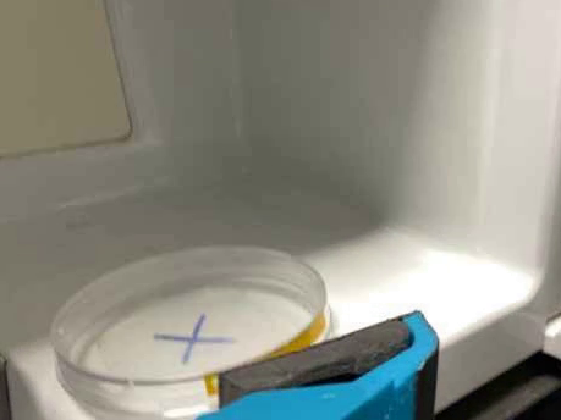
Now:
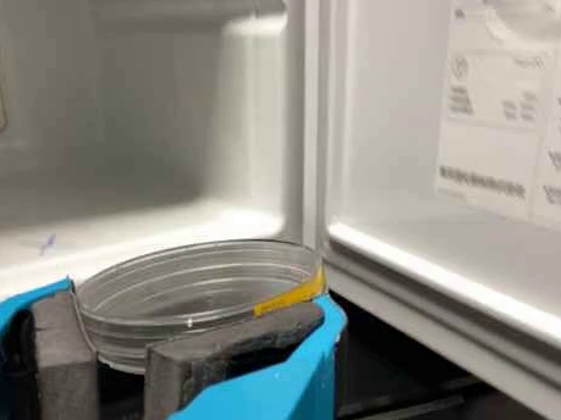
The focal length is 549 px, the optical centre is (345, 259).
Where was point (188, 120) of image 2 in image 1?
[370, 116]
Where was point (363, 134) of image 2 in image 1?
out of view
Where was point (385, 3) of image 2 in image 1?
out of view
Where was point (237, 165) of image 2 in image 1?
[455, 187]
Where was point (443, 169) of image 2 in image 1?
out of view
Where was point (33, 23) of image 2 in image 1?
out of view
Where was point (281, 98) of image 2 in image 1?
[560, 78]
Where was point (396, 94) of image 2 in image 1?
out of view
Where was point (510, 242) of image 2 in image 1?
out of view
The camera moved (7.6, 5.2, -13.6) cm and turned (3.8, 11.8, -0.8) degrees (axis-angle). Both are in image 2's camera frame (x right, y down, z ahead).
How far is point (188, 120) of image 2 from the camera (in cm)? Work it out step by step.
Same point in image 1: (370, 116)
Lens distortion: small
With the camera's turn undone = (370, 116) rotated by (-3.8, -11.8, 0.8) degrees = (258, 153)
Shift in x = 258 - 188 = 70 px
Pixels from centre = 258 - 345 = -87 px
Depth = (focal length × move right - pixels from centre × move ahead) / shift = (549 × 7.6 - (-87) × (-13.6)) / 70 = (4172.4 - 1183.2) / 70 = 2989.2 / 70 = 42.7 cm
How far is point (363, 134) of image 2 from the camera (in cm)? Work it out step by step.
Same point in image 1: out of view, so can't triangulate
Estimated depth ≈ 31.1 cm
